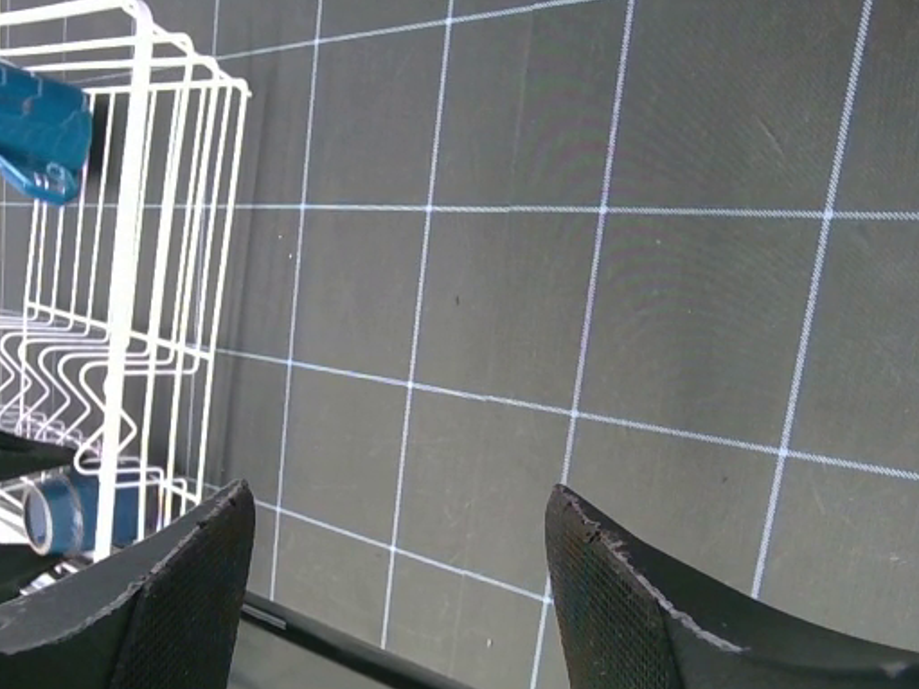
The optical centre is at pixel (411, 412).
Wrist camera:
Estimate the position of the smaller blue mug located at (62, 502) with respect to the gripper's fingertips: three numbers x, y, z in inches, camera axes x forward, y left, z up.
14.4, 10.0, -1.9
